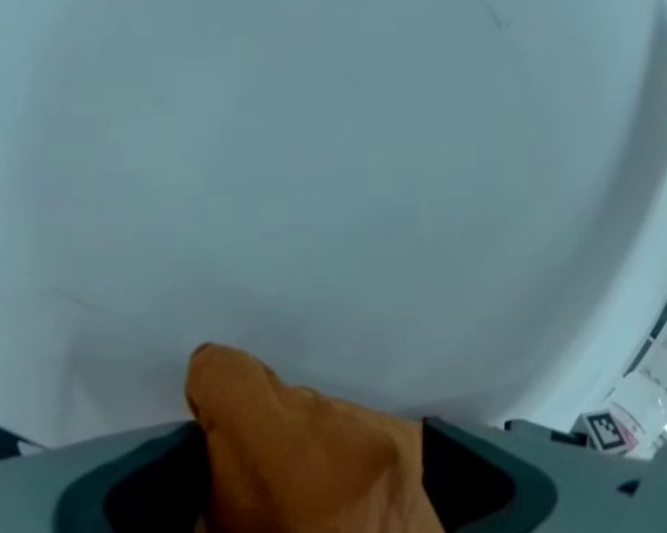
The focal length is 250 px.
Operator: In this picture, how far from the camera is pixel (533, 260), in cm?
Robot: 14.9
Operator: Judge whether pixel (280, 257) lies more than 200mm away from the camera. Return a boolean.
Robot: false
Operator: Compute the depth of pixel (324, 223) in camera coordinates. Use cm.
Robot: 9.2
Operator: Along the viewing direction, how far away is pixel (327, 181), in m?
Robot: 0.087
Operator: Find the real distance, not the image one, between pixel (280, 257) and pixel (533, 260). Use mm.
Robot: 164
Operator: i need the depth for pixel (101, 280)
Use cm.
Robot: 7.0
